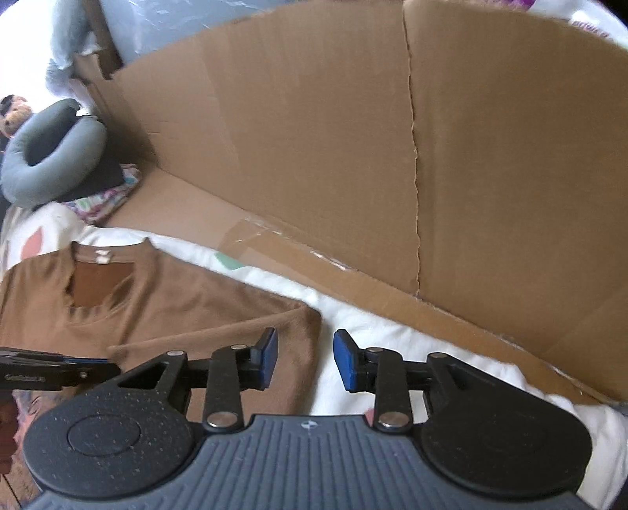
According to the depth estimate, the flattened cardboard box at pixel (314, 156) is 20.9 centimeters from the camera.
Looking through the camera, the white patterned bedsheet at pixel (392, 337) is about 20.3 centimeters away.
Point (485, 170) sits 10.4 centimeters from the camera.
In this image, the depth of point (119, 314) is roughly 25.3 centimeters.
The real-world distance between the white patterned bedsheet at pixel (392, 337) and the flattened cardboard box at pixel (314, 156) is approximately 14.5 centimeters.
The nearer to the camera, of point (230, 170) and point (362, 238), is point (362, 238).
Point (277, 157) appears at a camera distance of 24.2 centimeters.
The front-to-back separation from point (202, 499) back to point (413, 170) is 11.8 centimeters.
